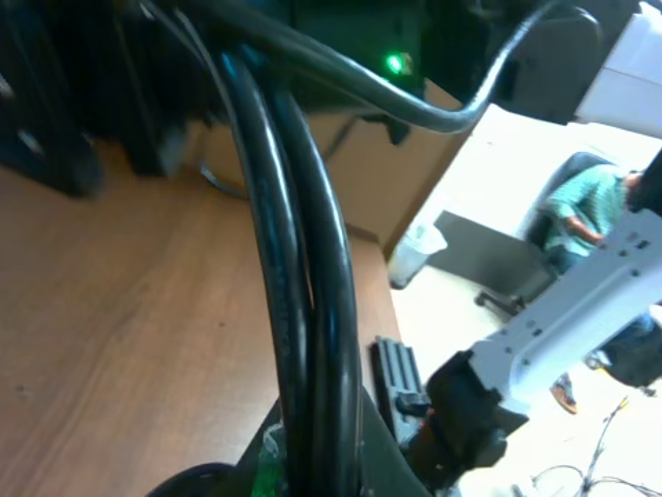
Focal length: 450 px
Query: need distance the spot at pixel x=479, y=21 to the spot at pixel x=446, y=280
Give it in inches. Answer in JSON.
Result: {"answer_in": 110.5}
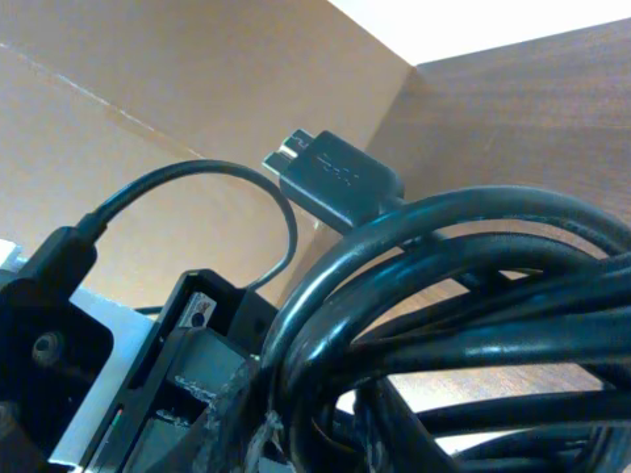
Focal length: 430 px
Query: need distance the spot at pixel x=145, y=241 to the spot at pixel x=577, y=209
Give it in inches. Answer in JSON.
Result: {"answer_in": 34.4}
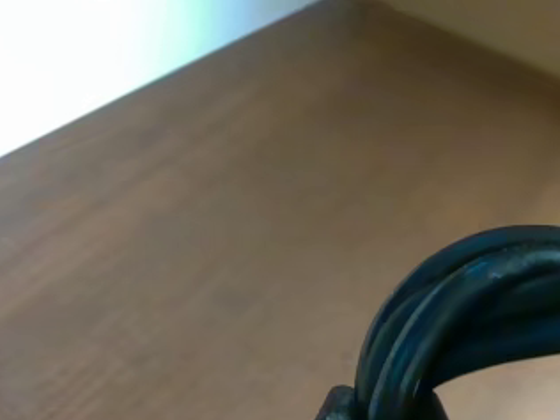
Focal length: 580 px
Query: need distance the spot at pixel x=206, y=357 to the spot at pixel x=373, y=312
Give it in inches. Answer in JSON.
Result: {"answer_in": 5.2}
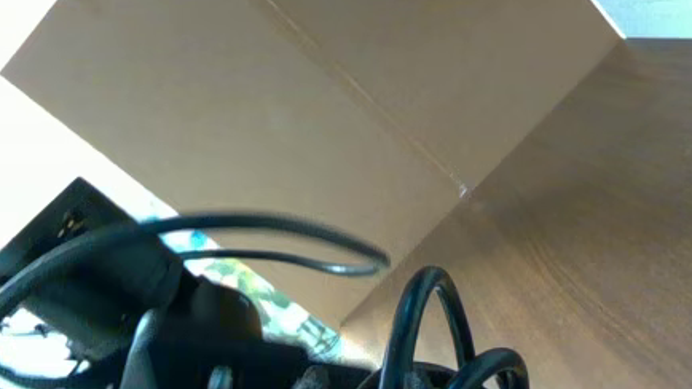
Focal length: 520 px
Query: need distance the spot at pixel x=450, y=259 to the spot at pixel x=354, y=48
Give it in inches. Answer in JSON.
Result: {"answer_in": 16.4}
